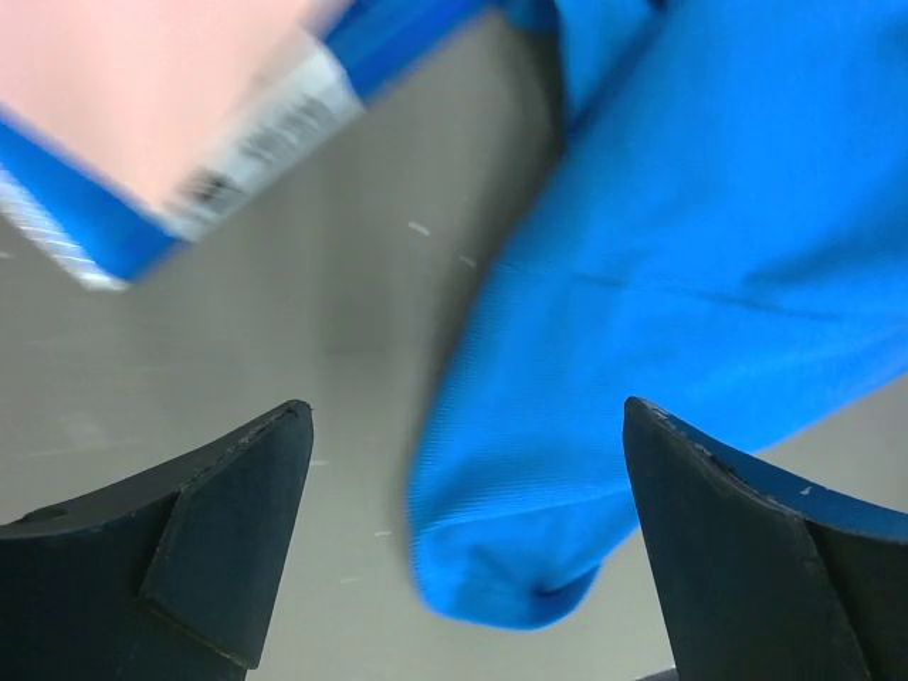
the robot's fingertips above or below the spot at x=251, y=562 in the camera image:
above
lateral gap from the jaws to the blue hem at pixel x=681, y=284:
3.1 inches right
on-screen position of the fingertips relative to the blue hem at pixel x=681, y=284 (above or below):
below
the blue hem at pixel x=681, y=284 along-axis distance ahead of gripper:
2.5 inches
